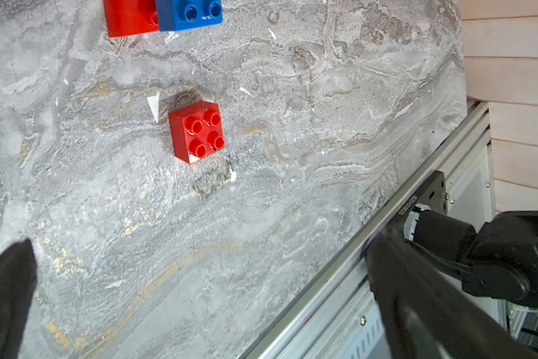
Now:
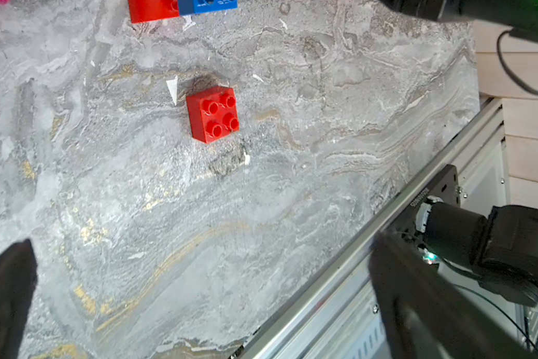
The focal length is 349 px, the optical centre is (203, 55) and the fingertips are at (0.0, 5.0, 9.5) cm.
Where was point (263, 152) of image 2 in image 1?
[250, 168]
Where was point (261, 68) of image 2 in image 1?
[248, 81]
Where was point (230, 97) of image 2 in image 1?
[215, 114]
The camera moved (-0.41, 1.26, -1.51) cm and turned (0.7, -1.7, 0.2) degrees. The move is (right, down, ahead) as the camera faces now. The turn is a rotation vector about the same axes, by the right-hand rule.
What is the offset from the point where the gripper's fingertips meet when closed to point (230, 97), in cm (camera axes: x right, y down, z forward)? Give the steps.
Match in image 1: (215, 114)
Lens distortion: small
With the camera's turn undone = (215, 114) rotated by (-0.7, 1.7, -0.2) degrees = (226, 118)
Parallax in y = 118 - 97 = 21 px
Pixels from centre = 118 - 55 = 63 px
Depth = (focal length * move down - pixels from centre * move ahead) / parallax = (349 * 1.26 - 63 * (-1.51)) / 21 = (439.74 - (-95.13)) / 21 = 534.87 / 21 = 25.5 cm
Right of the camera ≈ 2.0 cm
Down from the camera ≈ 2.9 cm
Offset = (right, down, depth) - fingertips = (2.0, 2.9, 25.5) - (0.0, 5.0, 9.5) = (2.0, -2.1, 16.0) cm
Between the fingers? no
